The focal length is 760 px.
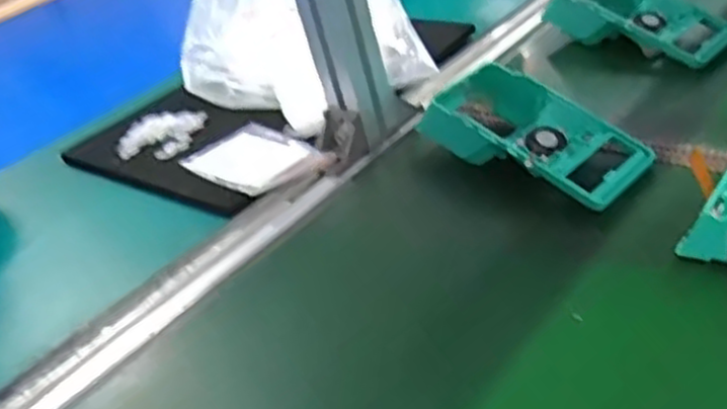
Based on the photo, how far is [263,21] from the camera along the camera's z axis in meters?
0.80

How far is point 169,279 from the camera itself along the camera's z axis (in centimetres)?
58.9

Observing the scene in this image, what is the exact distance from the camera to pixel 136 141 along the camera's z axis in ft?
2.49

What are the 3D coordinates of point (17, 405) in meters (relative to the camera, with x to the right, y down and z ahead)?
(-0.209, 0.126, 0.513)

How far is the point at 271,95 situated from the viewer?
2.345 feet

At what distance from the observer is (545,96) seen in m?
0.62

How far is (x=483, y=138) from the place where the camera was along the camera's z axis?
0.59 meters

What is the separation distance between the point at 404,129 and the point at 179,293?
239 mm

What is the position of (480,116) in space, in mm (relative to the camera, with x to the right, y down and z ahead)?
(109, -80, 694)

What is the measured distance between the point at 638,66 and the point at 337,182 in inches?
12.39

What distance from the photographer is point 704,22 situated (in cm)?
71.6

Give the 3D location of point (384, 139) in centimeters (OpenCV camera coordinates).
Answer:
(2.2, -5.7, 67.6)

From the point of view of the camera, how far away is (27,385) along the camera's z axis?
20.72 inches

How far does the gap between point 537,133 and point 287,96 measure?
226 mm

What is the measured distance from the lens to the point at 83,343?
551 millimetres
